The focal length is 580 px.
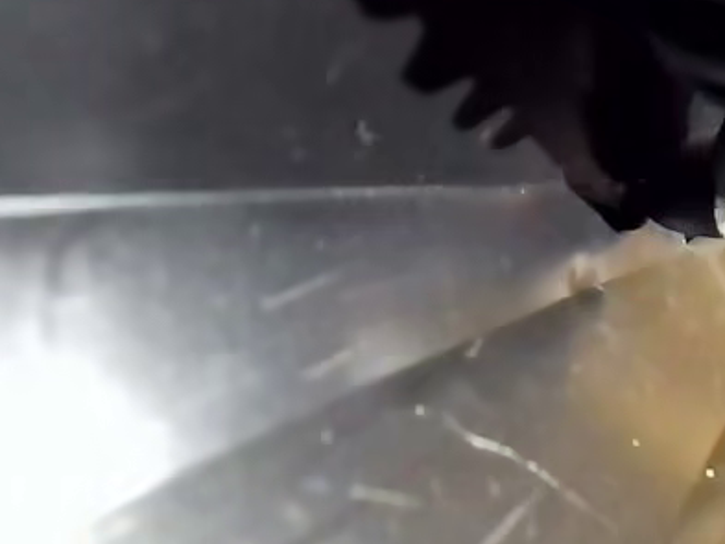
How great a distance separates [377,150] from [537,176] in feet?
0.124

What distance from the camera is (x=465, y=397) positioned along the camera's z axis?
78 millimetres

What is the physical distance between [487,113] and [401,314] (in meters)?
0.036

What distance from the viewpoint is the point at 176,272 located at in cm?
6.6

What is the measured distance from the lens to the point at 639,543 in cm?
7.9

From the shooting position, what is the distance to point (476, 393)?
0.079 meters

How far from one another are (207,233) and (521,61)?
0.174 ft

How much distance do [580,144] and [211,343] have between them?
77 millimetres

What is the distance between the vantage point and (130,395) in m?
0.058

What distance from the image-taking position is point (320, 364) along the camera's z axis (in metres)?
0.069

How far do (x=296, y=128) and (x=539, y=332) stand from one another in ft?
0.165

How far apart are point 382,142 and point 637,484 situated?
0.064 meters

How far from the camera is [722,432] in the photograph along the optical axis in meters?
0.103

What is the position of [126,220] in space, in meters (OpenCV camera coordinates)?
(-0.025, -0.006, 0.066)

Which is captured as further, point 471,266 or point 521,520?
point 471,266

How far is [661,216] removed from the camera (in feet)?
0.376

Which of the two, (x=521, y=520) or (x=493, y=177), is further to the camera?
(x=493, y=177)

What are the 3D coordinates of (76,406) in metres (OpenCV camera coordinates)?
(-0.024, 0.011, 0.055)

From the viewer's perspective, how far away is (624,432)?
0.294 ft

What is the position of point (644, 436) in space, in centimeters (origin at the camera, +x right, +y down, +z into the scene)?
(4.7, 2.8, 9.2)

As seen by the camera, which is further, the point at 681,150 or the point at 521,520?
the point at 681,150
